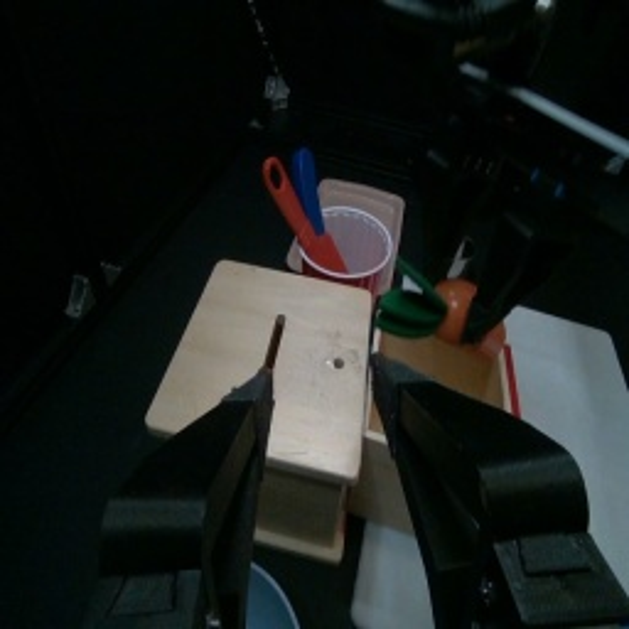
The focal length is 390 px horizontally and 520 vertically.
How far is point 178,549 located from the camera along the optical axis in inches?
2.27

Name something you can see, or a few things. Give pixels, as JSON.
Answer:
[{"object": "red cup", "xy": [342, 246]}, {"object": "wooden box", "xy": [305, 404]}]

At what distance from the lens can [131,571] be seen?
0.058m

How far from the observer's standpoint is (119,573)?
58 millimetres

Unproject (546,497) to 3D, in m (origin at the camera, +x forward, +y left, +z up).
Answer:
(0.059, -0.036, -0.021)

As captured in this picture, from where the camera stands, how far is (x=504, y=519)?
0.060 m

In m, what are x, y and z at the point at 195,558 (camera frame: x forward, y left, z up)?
(0.058, 0.018, -0.027)

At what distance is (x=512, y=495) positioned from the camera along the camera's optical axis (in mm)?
59

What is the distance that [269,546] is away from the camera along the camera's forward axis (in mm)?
309

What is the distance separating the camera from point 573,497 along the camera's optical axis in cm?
5.9

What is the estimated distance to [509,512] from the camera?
5.9 cm
